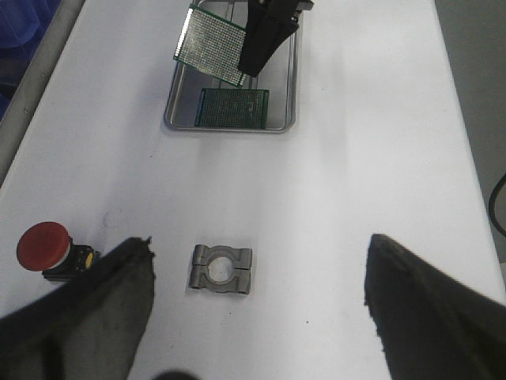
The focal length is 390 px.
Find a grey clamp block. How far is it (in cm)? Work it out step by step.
Position in the image: (222, 268)
Edge pixels: (192, 266), (250, 272)
Apparent size = sqrt((250 - 192)**2 + (272 - 266)**2) = 58 px
Physical size ~ 5.0 cm
Distance from the camera = focal length * physical size / apparent size = 390 * 5.0 / 58 = 33.6 cm
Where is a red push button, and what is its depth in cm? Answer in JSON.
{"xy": [44, 249], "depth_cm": 27.8}
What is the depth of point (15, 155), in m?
0.398
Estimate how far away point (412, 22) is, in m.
0.484
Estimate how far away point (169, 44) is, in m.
0.468
